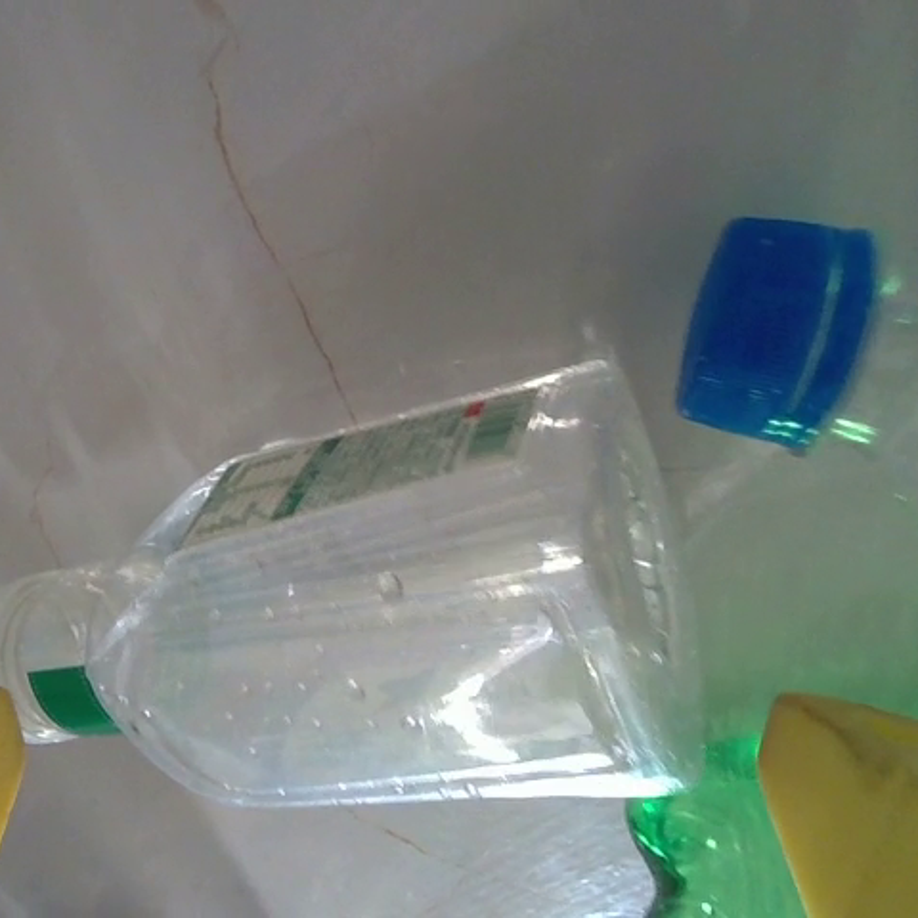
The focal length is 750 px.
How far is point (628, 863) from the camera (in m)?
0.206
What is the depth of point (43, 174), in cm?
15.2
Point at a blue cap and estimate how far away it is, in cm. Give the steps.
Position in the image: (777, 326)
Edge pixels: (750, 437), (805, 222)
Size in pixels = √((805 - 750)² + (437 - 222)²) = 222 px
True size ≈ 2.9 cm
Depth = focal length × true size / size in pixels = 750 × 2.9 / 222 = 9.8 cm
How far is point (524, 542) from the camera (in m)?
0.119
